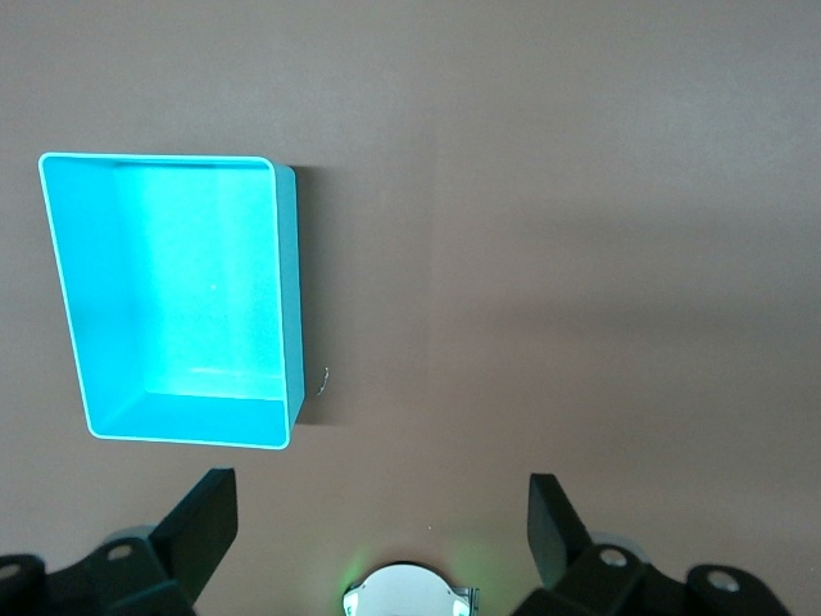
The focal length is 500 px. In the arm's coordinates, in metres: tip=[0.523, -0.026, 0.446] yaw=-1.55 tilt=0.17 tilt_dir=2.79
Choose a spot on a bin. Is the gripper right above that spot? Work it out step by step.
Bin: pixel (289, 297)
Spot straight below the gripper: (429, 271)
Error right in the image ≈ -0.161 m
Error up in the image ≈ -0.022 m
Image right, in the arm's axes = (cos(yaw), sin(yaw)) = (cos(-1.55), sin(-1.55)) = (0.021, -1.000)
Image up, in the arm's axes = (-sin(yaw), cos(yaw)) = (1.000, 0.021)
Move = error right × image right + error up × image up = -0.161 × (0.021, -1.000) + (-0.022) × (1.000, 0.021) = (-0.025, 0.161) m
New position = tip + move = (0.523, -0.026) + (-0.025, 0.161) = (0.498, 0.135) m
Length of the move = √((-0.025)² + 0.161²) = 0.163 m
Lined up (within 0.02 m)? 0.163 ≥ 0.02, so no
